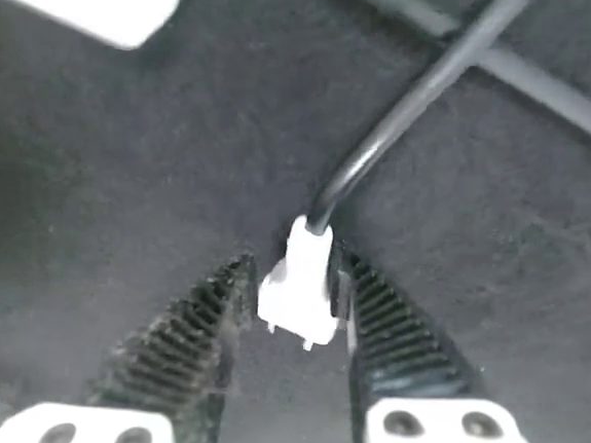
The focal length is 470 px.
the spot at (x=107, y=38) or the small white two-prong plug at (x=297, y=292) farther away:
small white two-prong plug at (x=297, y=292)
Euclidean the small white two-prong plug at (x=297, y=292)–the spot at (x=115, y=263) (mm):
58
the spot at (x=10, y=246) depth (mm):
140
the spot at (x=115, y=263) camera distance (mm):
140
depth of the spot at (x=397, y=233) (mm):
123
